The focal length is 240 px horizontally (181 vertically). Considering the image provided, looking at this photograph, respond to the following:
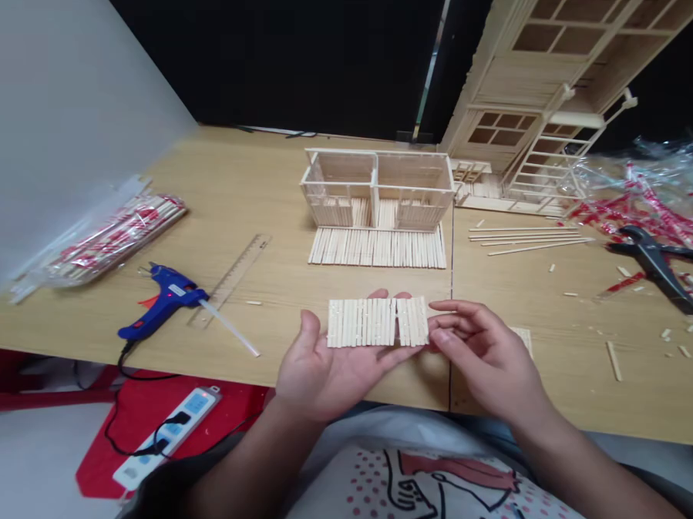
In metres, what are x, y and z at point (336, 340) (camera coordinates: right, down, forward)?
(-0.009, 0.105, 0.235)

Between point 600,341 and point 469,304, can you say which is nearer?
point 469,304

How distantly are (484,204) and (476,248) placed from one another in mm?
124

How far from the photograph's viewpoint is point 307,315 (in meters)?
0.246

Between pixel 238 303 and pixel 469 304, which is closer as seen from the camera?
pixel 469 304

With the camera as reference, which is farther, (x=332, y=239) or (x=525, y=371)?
(x=332, y=239)

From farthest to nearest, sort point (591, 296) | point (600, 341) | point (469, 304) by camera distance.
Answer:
point (591, 296), point (600, 341), point (469, 304)

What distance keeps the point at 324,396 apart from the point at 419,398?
127 mm

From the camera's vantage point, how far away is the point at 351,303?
9.80 inches

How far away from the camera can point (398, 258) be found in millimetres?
374

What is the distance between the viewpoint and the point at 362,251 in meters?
0.389

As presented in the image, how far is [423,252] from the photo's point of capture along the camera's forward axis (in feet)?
1.239

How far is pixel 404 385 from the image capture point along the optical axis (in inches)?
10.85

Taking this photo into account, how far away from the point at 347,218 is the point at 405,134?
13.27 inches

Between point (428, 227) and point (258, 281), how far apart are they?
0.284m

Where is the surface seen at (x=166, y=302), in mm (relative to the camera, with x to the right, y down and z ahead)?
(-239, 76, 349)

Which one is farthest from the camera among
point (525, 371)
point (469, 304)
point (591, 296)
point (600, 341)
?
point (591, 296)

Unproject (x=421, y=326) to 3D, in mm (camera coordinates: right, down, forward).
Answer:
(72, 86, 226)

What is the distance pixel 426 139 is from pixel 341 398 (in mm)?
633

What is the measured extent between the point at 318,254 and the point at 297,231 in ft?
0.243

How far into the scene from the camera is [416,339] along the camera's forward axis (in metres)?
0.225

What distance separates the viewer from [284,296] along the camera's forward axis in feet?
1.181

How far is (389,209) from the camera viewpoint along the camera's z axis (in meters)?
0.424
